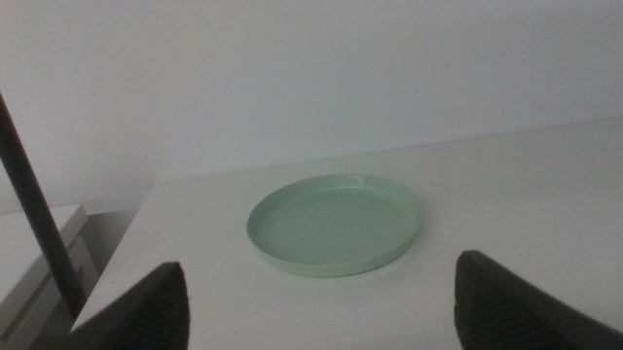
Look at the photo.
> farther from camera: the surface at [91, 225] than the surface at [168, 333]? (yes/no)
Yes.
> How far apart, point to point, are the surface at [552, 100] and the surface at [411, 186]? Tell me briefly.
About 10.1 inches.
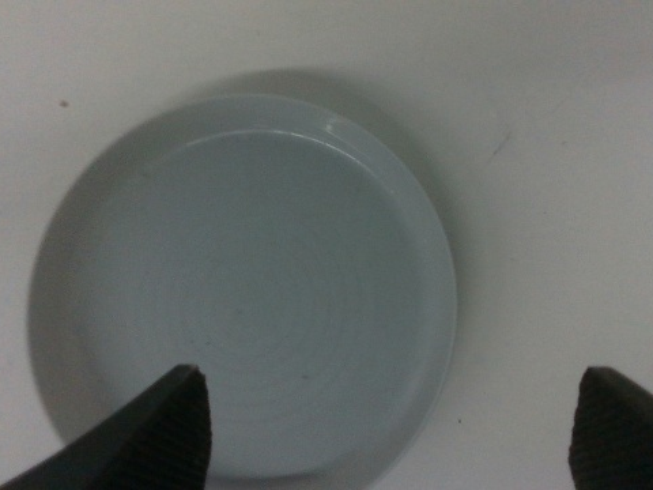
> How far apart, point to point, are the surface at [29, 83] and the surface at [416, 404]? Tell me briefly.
About 9.3 inches.
